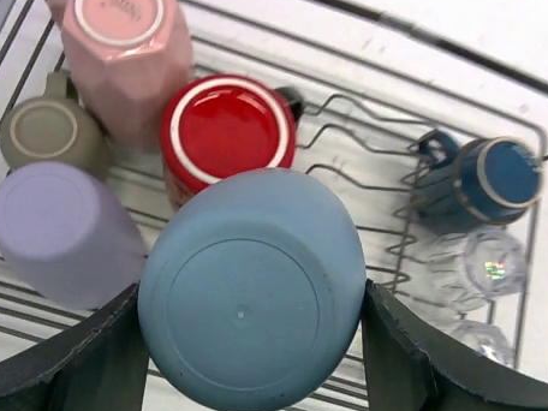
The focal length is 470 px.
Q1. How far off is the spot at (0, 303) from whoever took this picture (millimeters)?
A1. It's roughly 335 millimeters from the lens.

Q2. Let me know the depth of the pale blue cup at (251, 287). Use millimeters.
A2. Roughly 111 millimeters.

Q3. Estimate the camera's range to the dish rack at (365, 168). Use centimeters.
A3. I'd say 41.0 centimeters.

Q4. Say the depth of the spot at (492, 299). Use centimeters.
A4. It's about 30.4 centimeters away.

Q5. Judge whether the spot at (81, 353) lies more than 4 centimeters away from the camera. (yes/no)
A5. Yes.

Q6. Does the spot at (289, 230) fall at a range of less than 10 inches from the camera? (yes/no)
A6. Yes.

